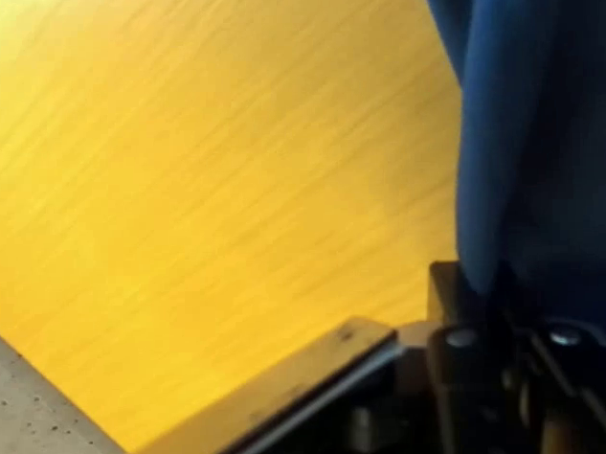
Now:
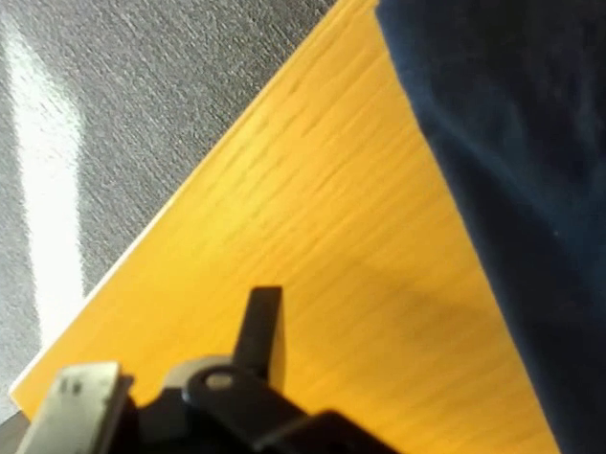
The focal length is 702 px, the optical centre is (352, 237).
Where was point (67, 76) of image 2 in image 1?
out of view
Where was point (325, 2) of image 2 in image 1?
out of view
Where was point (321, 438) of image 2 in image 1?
on the gripper
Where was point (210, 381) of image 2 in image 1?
on the gripper
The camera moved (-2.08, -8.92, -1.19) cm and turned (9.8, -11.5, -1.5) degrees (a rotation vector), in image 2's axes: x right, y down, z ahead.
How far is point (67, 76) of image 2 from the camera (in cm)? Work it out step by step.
Match in image 1: out of view, so can't triangulate
Depth by eye ≈ 124.2 cm
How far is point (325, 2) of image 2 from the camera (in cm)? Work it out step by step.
Match in image 1: out of view, so can't triangulate
Depth by eye ≈ 97.2 cm
